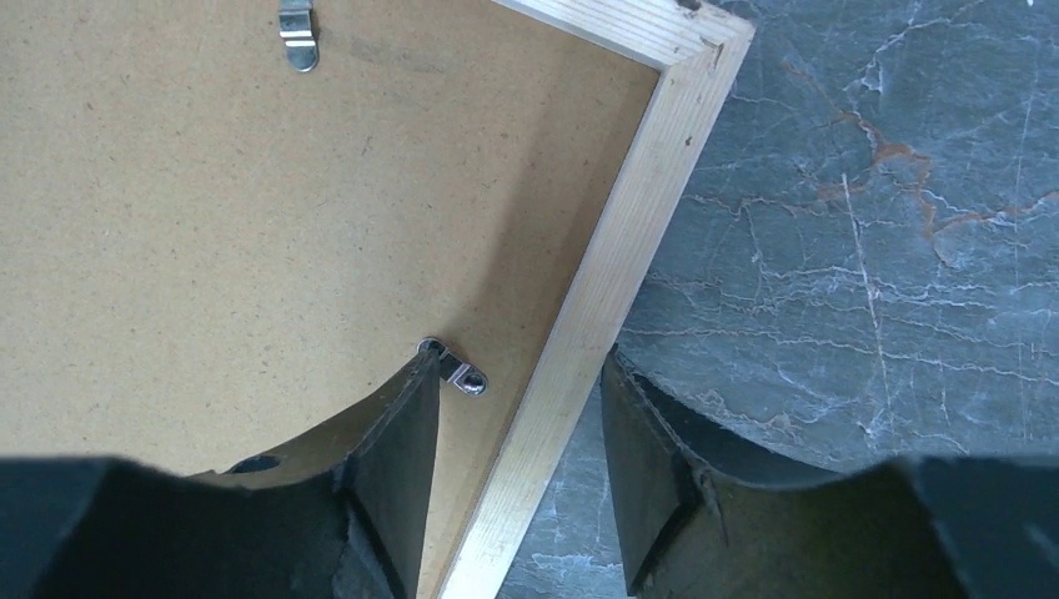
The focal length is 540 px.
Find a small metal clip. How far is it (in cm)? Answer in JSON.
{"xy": [461, 373], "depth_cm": 15.4}
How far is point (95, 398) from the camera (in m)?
0.160
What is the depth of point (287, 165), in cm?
14.0
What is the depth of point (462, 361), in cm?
15.4
